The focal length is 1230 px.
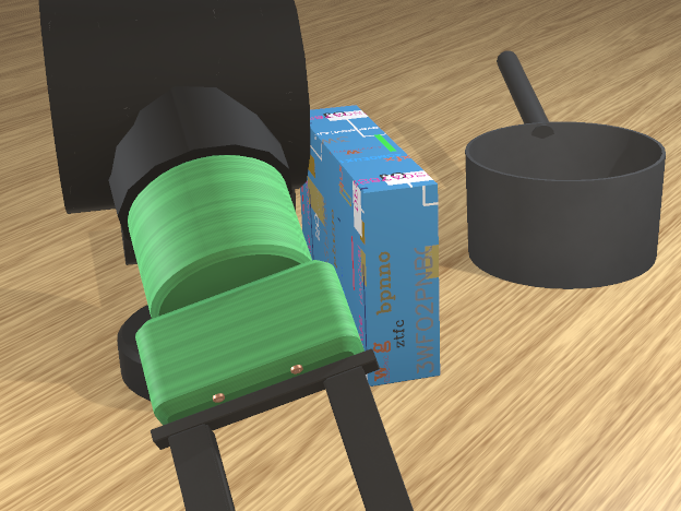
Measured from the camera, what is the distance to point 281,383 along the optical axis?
0.507 m

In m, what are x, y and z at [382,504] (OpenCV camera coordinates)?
(0.016, 0.096, 0.472)

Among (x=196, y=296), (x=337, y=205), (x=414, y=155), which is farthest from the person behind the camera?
(x=414, y=155)

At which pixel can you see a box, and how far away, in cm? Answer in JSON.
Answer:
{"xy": [377, 239], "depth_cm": 83.0}

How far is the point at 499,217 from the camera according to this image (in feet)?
3.334

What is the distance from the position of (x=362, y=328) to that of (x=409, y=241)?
76 millimetres

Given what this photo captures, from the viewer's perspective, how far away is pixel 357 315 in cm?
88.1

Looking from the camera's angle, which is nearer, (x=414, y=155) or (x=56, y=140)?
(x=56, y=140)

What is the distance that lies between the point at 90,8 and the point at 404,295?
36.1 centimetres

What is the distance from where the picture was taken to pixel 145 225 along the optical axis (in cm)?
53.1

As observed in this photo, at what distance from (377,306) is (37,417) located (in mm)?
247

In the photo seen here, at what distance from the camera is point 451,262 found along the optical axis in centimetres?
107.6

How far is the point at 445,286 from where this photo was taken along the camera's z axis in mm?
1028

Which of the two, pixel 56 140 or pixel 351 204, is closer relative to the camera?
pixel 56 140

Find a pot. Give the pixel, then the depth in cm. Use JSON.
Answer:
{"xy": [561, 214], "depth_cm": 98.7}

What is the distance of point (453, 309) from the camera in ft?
3.232

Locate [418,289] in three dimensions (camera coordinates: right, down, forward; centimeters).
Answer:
(5.4, 2.4, 85.2)

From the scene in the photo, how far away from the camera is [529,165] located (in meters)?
1.140

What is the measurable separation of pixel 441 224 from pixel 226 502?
0.704 metres
